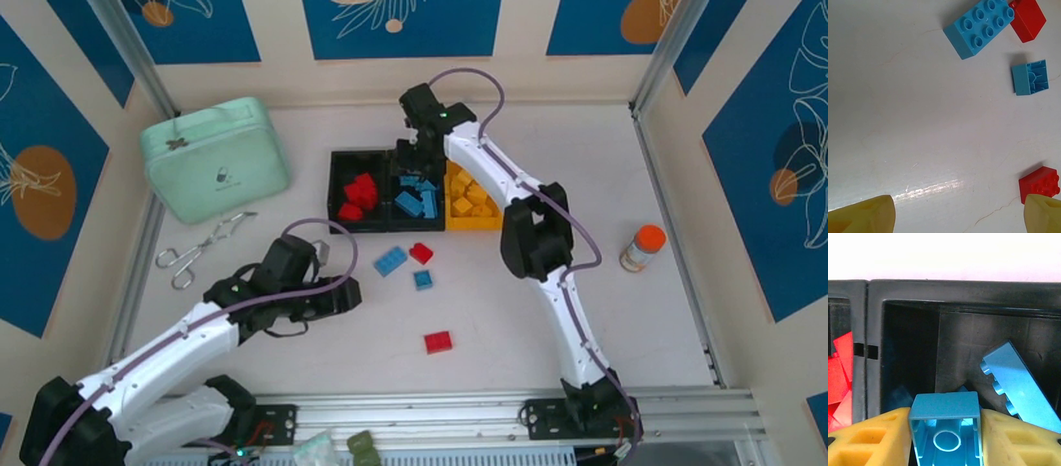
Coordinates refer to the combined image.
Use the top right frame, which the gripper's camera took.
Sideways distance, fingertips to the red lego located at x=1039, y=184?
right by 95 mm

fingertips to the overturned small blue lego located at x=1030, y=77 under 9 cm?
no

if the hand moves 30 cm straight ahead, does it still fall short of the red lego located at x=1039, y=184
no

